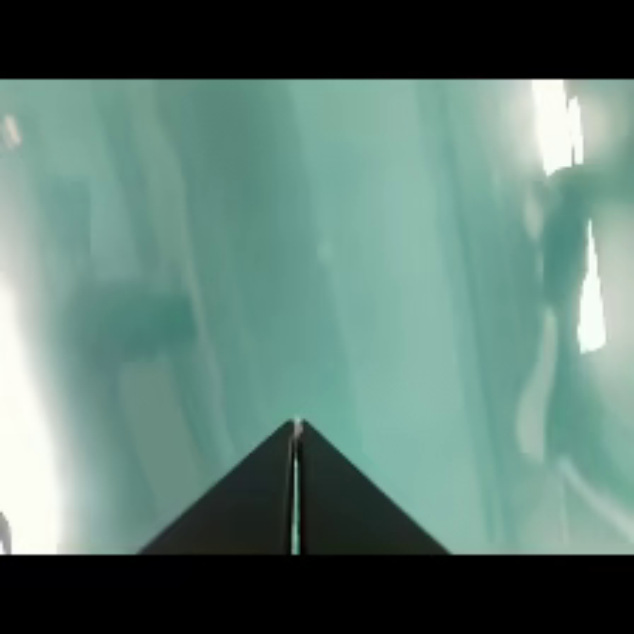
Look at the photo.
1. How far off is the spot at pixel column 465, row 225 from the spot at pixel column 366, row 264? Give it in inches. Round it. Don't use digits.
two inches
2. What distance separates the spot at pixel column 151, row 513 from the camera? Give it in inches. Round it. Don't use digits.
twelve inches
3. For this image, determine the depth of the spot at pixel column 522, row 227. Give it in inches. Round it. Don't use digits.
thirteen inches
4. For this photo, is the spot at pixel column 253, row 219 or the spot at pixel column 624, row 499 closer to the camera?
the spot at pixel column 253, row 219
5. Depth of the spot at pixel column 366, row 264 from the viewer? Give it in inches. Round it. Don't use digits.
thirteen inches
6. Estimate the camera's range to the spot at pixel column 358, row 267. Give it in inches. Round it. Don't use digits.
thirteen inches
